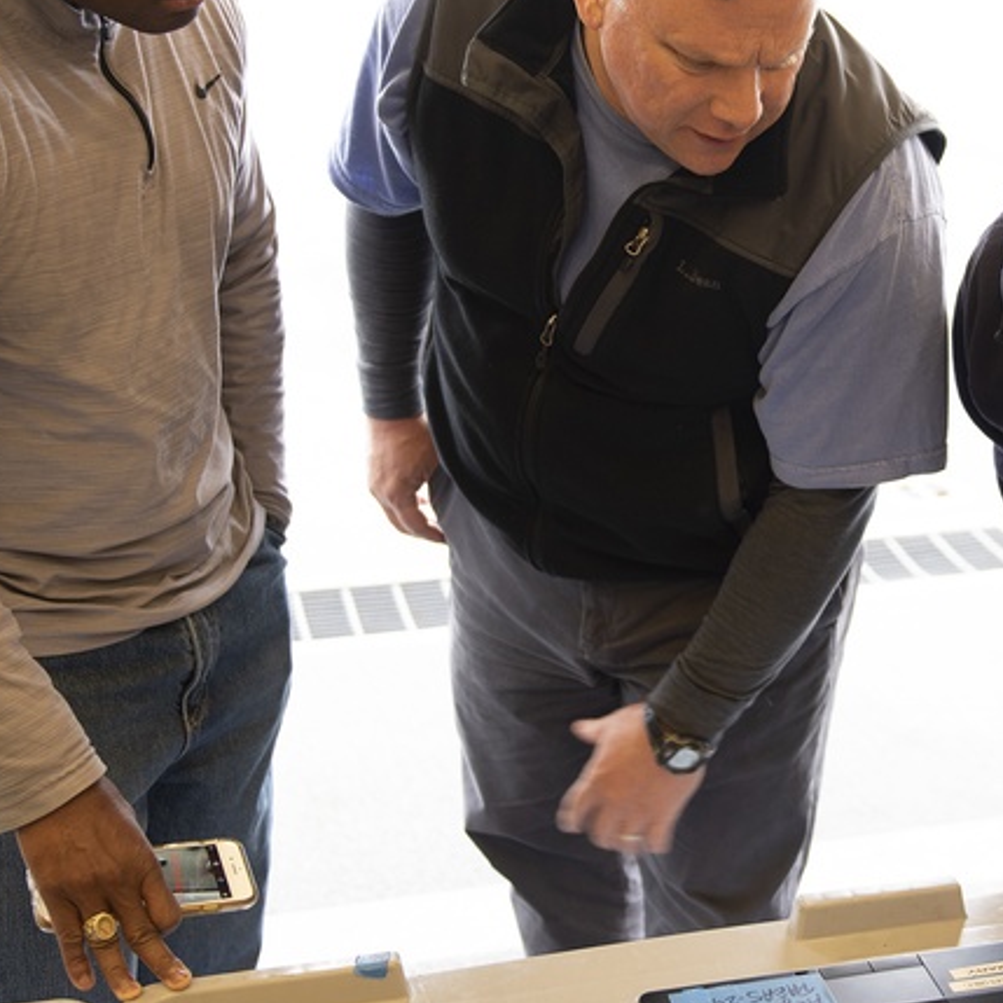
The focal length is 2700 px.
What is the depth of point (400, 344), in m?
2.654
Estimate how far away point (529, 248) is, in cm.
228.2
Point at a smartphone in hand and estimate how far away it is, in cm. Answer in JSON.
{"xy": [190, 877], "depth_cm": 198.2}
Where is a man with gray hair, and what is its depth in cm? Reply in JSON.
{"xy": [641, 363], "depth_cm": 226.5}
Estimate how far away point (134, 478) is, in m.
2.126
